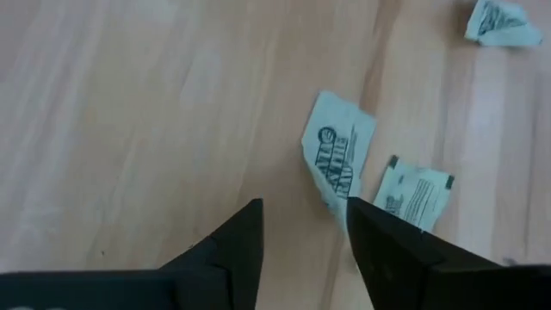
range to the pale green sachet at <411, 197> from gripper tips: 6 cm
